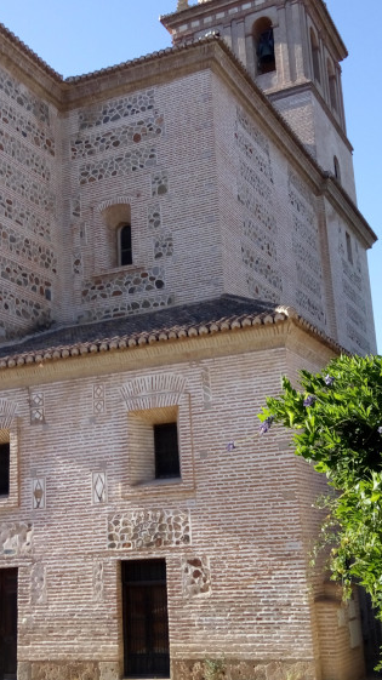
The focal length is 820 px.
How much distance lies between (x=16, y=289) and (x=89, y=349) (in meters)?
3.55

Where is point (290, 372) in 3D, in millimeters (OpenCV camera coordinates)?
(1179, 387, 9812)

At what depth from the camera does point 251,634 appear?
29.9 feet

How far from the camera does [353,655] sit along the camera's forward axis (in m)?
9.53

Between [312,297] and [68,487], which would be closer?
[68,487]

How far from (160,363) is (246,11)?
44.2ft

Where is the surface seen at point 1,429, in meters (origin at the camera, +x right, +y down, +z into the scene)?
(-2.51, 1.19, 10.90)

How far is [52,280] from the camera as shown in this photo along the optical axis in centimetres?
1449

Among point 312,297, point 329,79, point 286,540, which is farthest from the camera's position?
point 329,79

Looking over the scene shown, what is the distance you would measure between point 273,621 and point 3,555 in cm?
358

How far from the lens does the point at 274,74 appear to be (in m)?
20.2

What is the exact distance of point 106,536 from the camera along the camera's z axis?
10.0 m

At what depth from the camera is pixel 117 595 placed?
9.84m

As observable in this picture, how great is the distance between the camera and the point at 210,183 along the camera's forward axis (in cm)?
1337

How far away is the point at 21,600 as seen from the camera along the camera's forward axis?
10.3 meters

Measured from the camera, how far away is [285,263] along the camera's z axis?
15.9 metres

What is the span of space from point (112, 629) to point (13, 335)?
529cm

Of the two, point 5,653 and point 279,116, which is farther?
point 279,116

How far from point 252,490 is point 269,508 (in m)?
0.29

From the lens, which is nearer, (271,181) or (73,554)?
(73,554)

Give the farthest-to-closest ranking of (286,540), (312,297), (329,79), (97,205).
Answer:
(329,79)
(312,297)
(97,205)
(286,540)

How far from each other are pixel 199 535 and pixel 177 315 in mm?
3560

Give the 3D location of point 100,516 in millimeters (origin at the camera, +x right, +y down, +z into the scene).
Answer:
(-1116, 2168, 10103)
